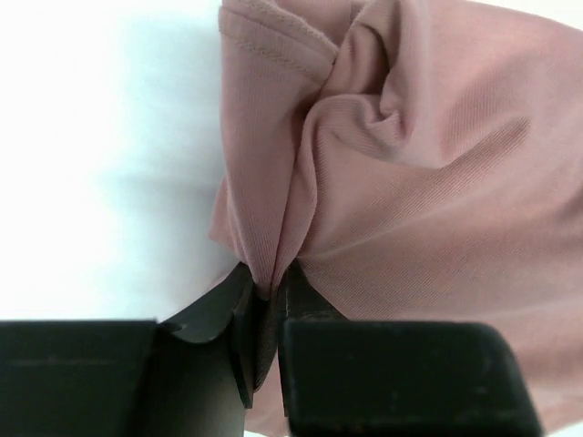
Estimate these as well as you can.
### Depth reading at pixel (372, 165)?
12.9 cm.

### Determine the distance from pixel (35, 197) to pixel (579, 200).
22.6 cm.

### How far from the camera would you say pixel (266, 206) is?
12.1 cm.

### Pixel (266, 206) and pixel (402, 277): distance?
6.9 cm.

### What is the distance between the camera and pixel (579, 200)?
14.3 cm.

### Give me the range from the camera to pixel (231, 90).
11.2 cm.

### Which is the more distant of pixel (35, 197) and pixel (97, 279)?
Pixel (97, 279).

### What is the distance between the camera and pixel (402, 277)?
15.0 cm.

